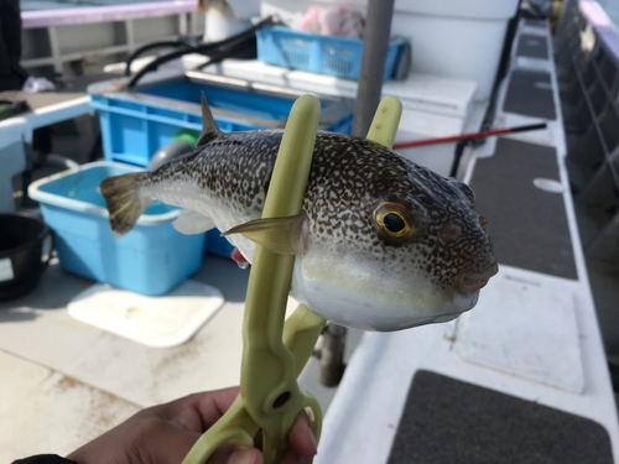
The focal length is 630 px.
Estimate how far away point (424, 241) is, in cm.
64.8
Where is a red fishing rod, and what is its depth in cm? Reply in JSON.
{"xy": [471, 136], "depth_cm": 161.0}
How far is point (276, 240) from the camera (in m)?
0.658
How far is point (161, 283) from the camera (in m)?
1.636
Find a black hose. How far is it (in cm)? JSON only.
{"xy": [201, 50], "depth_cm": 201.0}
